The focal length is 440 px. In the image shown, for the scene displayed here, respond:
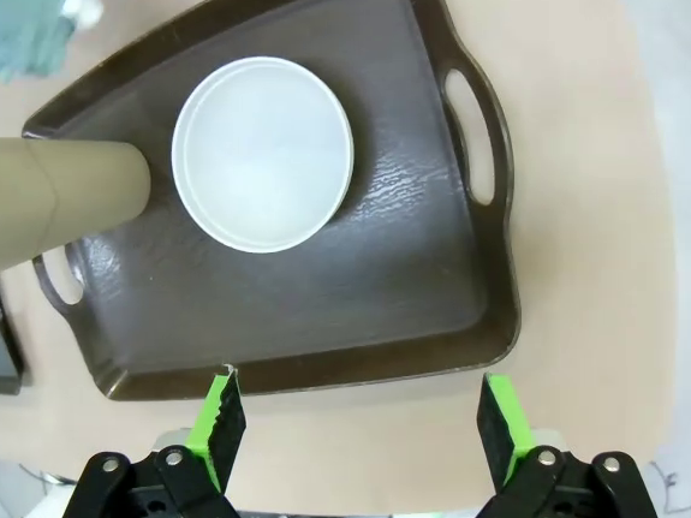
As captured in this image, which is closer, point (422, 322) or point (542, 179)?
point (542, 179)

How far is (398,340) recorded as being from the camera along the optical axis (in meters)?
0.309

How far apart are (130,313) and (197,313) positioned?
3.09 inches

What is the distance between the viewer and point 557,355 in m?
0.286

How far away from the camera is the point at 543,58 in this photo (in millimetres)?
239

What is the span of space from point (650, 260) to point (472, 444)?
19.7 centimetres

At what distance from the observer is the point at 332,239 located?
30.1 cm

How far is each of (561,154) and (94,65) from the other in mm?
385

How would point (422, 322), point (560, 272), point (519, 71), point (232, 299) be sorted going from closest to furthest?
point (519, 71), point (560, 272), point (422, 322), point (232, 299)

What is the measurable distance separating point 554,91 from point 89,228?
0.321m

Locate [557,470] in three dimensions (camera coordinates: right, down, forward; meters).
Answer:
(0.052, 0.052, 0.090)

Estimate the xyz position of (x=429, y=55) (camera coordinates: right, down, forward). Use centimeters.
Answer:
(5.3, -12.9, 25.4)

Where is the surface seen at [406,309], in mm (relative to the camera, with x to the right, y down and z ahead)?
(43, 35, 302)

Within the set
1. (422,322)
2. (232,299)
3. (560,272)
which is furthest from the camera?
(232,299)

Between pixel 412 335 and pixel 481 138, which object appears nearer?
pixel 481 138

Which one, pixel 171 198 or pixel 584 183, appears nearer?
pixel 584 183

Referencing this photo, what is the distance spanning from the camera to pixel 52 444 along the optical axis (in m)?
0.489

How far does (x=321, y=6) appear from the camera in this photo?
26.3 cm

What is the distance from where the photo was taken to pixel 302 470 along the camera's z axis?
37.0 centimetres

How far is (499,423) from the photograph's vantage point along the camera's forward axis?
11.5 cm

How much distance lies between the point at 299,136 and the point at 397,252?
0.101 metres

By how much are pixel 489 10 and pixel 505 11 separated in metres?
0.010

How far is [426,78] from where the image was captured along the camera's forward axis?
0.260m
